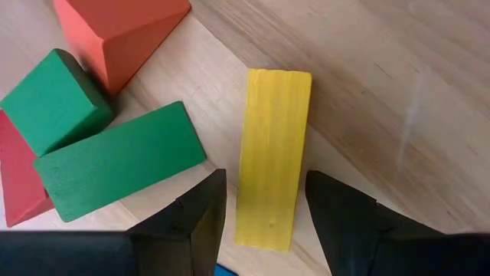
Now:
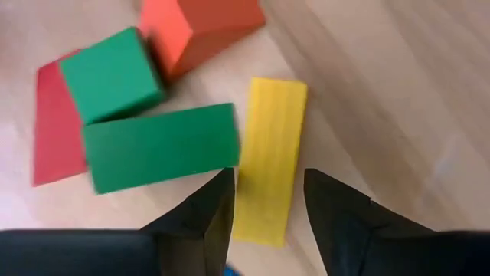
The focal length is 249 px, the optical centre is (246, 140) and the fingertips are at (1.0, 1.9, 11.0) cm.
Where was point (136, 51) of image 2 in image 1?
[65, 73]
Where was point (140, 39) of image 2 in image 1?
[67, 59]
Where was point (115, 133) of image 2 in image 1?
[68, 157]
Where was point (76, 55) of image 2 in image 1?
[13, 91]
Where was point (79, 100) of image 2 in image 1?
[27, 134]
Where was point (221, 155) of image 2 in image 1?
[185, 156]
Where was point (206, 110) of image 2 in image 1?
[155, 114]
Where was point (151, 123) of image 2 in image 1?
[103, 140]
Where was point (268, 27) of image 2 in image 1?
[195, 11]
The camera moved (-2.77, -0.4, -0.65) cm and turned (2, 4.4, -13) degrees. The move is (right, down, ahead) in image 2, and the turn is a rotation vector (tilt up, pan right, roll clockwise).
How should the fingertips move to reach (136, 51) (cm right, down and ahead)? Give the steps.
Match in image 1: (65, 73)
Lens distortion: small
With the camera's turn undone = (65, 73) rotated by (-2, -4.4, 13) degrees = (57, 36)
Parallax in x = 57 - 136 = -79 px
Pixels from centre = 57 - 246 = -189 px
Depth = (focal length * move right - pixels from centre * move ahead) / parallax = (249 * (-2.77) - (-189) * (-0.65)) / (-79) = (-689.73 - 122.85) / (-79) = -812.58 / (-79) = 10.3 cm
Right of the camera = (x - centre x) * depth / focal length = (136 - 246) * 10.3 / 249 = -4.6 cm
Down from the camera = (y - centre y) * depth / focal length = (51 - 140) * 10.3 / 249 = -3.7 cm
From the fingertips = (right, down, depth) - fingertips = (-4.6, -3.7, 10.3) - (1.0, 1.9, 11.0) = (-5.6, -5.6, -0.7) cm
If I closed now, would that point be between the fingertips? no
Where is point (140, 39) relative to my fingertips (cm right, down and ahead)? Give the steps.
Match in image 1: (67, 59)
Lens distortion: small
With the camera's turn undone = (67, 59) rotated by (-2, -4.4, 13) degrees = (63, 22)
Parallax in x = 63 - 140 = -77 px
Pixels from centre = 63 - 246 = -183 px
Depth = (focal length * move right - pixels from centre * move ahead) / parallax = (249 * (-2.77) - (-183) * (-0.65)) / (-77) = (-689.73 - 118.95) / (-77) = -808.68 / (-77) = 10.5 cm
Right of the camera = (x - centre x) * depth / focal length = (140 - 246) * 10.5 / 249 = -4.5 cm
Down from the camera = (y - centre y) * depth / focal length = (39 - 140) * 10.5 / 249 = -4.3 cm
From the fingertips = (right, down, depth) - fingertips = (-4.5, -4.3, 10.5) - (1.0, 1.9, 11.0) = (-5.5, -6.2, -0.5) cm
If I closed now, would that point be between the fingertips? no
